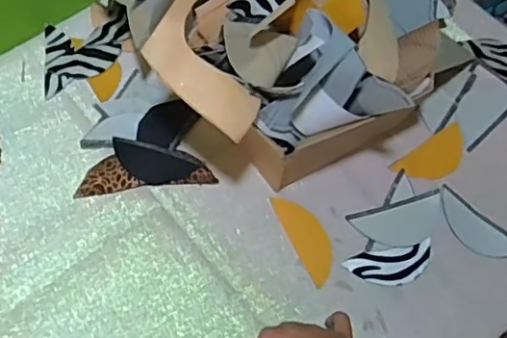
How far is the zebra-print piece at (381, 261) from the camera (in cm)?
63.0
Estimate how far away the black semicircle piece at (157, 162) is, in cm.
66.4
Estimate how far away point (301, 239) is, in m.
0.640
